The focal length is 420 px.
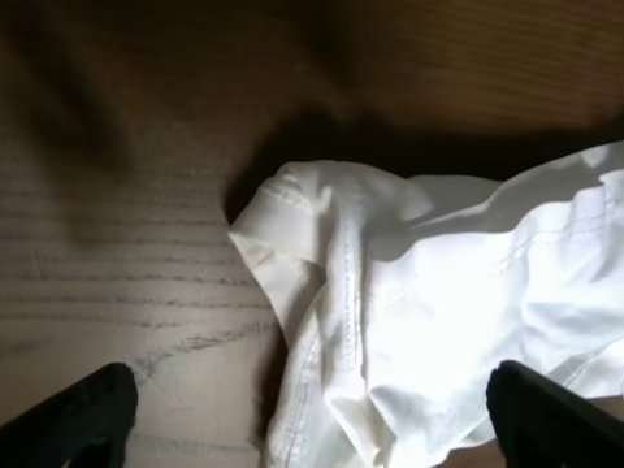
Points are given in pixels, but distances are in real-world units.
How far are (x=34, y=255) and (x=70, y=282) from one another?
0.014 meters

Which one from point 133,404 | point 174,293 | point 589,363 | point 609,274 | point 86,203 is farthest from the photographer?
point 589,363

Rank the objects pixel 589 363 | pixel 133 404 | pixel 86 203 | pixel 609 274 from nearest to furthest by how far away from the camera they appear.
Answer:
pixel 133 404 → pixel 86 203 → pixel 609 274 → pixel 589 363

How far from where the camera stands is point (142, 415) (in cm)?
17.1

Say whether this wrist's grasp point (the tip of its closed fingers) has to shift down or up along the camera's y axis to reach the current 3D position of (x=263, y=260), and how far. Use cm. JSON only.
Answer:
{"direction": "up", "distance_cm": 2.4}

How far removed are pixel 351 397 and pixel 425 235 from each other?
0.217 feet

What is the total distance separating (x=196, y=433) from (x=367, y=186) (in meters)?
0.131

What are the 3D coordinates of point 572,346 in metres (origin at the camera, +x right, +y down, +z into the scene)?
(0.132, 0.057, 0.211)

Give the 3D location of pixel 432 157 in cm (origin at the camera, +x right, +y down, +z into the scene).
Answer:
(5.0, -3.2, 17.6)

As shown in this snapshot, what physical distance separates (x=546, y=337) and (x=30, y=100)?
23.1cm

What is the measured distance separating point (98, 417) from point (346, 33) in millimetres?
136

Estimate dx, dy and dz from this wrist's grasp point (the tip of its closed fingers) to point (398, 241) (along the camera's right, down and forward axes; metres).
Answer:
(0.028, -0.032, 0.039)

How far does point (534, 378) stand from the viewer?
0.263ft

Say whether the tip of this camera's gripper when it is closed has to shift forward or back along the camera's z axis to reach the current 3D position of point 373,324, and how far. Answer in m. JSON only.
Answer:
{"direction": "forward", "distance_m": 0.045}

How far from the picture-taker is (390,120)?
0.164 m

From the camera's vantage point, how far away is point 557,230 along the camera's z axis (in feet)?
0.545

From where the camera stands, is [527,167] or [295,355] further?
[527,167]

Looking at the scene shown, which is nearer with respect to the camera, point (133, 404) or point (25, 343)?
point (133, 404)

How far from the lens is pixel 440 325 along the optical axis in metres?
0.157

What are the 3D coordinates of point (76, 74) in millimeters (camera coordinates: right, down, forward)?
(-70, -47, 125)

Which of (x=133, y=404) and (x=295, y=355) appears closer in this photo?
(x=133, y=404)

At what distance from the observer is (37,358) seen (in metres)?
0.149

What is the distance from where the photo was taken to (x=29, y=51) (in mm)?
119

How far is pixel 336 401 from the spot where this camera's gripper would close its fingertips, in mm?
68

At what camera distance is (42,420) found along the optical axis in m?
0.065

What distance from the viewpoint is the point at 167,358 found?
0.166m

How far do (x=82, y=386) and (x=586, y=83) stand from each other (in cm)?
22.4
